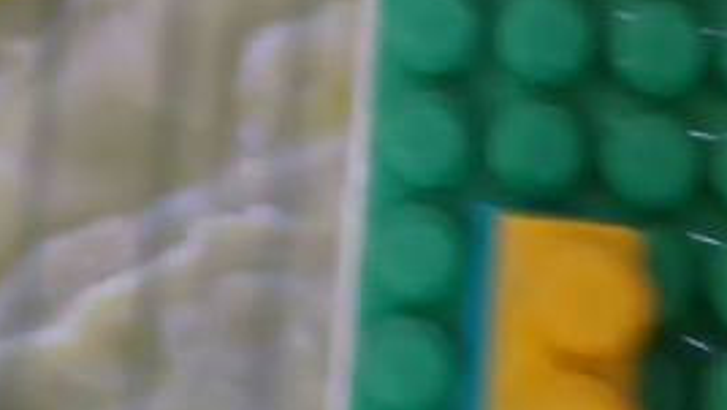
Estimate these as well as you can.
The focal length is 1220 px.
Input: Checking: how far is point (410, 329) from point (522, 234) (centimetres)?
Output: 5.4
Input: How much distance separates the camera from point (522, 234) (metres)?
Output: 0.304
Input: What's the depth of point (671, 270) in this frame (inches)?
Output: 13.9
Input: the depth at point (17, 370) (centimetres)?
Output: 39.6
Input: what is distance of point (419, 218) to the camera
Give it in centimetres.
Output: 34.1
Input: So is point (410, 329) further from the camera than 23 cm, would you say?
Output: yes
